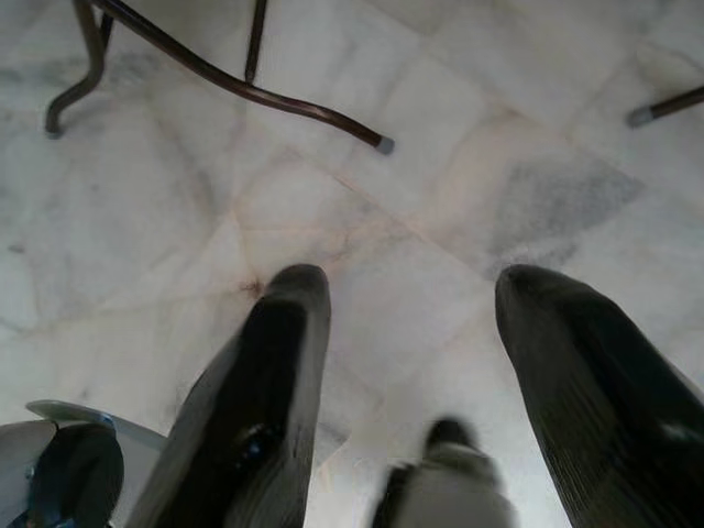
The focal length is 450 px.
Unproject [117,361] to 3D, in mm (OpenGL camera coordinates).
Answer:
(-384, -164, -722)

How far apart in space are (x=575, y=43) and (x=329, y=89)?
16.92 inches

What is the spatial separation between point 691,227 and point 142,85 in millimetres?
966

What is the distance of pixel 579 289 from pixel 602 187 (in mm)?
680

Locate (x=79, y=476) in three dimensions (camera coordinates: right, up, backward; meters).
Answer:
(-0.181, -0.144, -0.295)

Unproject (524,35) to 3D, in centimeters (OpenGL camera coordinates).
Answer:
(30.1, 39.4, -77.1)

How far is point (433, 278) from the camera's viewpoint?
0.665 meters

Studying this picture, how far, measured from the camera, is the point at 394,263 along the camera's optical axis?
68.0 cm

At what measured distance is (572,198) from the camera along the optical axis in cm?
66.2

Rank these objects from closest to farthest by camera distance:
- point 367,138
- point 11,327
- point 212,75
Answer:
1. point 212,75
2. point 367,138
3. point 11,327

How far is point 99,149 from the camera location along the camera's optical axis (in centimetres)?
84.7

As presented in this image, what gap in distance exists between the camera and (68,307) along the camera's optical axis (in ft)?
2.539

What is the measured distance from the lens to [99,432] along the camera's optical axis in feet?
1.072

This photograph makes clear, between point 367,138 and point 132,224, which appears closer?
point 367,138

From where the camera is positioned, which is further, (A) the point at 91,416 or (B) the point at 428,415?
(B) the point at 428,415

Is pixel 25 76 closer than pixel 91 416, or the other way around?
pixel 91 416

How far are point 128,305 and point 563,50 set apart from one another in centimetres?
85.7

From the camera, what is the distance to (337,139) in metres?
0.743

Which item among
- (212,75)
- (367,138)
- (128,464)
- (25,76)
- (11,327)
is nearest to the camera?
(128,464)

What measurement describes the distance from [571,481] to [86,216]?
92.6cm

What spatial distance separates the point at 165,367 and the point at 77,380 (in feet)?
0.534

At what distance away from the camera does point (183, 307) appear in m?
0.721

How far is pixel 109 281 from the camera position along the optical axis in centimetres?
77.1
